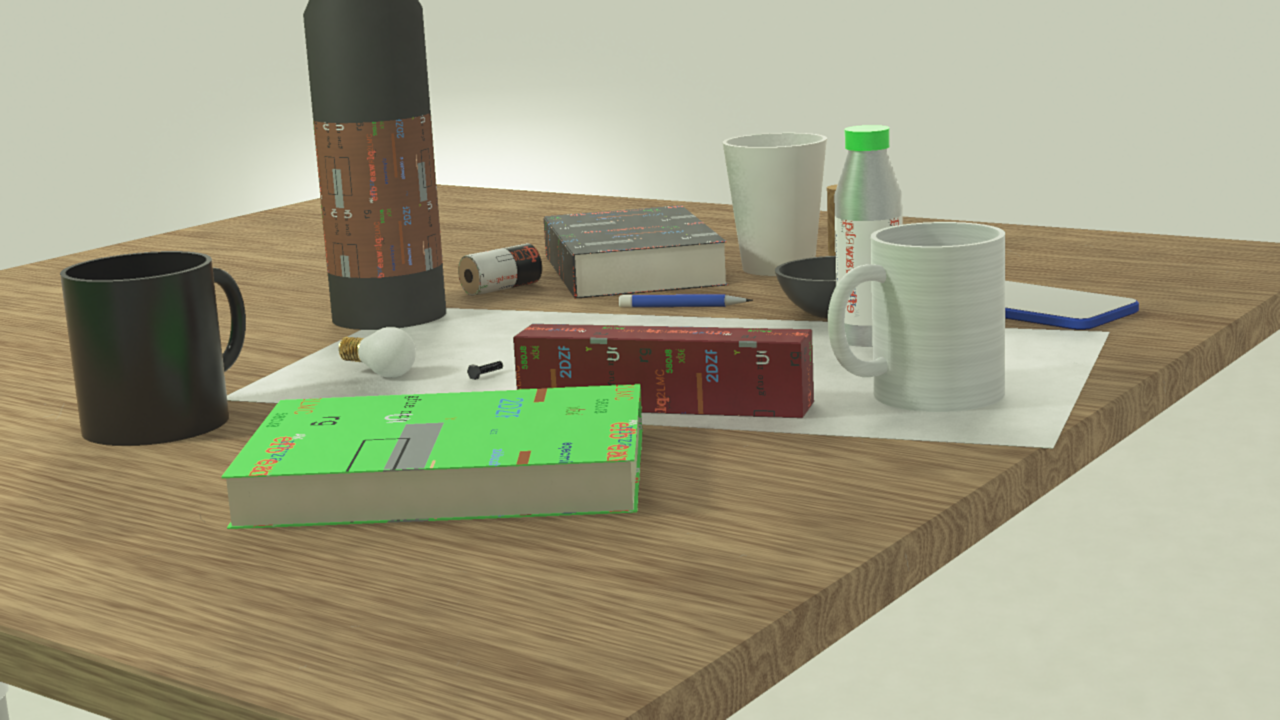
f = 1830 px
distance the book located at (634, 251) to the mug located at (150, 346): 1.5 feet
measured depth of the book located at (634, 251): 4.7 feet
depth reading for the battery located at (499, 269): 4.8 feet
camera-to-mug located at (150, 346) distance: 3.6 feet
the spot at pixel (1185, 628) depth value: 10.0 feet
